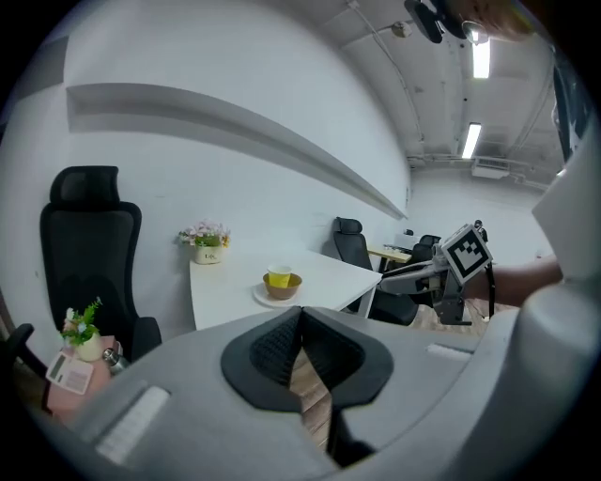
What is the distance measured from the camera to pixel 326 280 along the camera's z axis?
1.801 ft

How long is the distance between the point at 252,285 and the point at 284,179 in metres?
0.674

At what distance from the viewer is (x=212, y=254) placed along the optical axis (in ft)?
1.832

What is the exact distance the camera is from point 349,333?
68mm

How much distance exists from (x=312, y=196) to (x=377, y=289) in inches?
30.66

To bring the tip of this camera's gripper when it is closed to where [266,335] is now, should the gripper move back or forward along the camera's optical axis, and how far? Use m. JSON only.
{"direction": "back", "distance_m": 0.042}

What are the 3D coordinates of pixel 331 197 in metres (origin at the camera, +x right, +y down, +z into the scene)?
(0.278, -0.363, 1.190)

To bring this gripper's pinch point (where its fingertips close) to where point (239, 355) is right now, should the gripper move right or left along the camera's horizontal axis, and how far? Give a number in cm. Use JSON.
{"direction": "left", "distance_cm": 3.4}

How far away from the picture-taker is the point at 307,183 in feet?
3.242

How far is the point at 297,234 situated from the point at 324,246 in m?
0.340

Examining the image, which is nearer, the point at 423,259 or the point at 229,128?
the point at 229,128

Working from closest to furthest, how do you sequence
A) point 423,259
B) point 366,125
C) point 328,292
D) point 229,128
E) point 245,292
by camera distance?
point 245,292
point 328,292
point 229,128
point 366,125
point 423,259

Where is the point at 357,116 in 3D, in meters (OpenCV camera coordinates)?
(0.573, -1.227, 1.100)

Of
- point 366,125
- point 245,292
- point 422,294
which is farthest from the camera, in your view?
point 366,125

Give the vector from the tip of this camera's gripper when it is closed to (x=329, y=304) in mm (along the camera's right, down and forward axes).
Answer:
(75, 132, 266)

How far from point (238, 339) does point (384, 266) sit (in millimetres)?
1901

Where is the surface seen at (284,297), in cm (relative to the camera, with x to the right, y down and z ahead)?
(-4.3, 15.8, 36.9)

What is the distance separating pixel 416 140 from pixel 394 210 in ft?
5.525

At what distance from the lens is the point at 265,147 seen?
2.400ft

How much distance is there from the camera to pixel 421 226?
3.016m

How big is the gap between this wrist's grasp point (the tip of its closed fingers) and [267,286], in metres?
0.290

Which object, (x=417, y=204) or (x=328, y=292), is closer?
(x=328, y=292)

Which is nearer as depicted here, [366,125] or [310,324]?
[310,324]

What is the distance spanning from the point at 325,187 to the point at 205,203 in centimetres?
87.9

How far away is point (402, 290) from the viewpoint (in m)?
0.212

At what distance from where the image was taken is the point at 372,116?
1326 mm

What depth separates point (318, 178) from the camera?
1052 mm
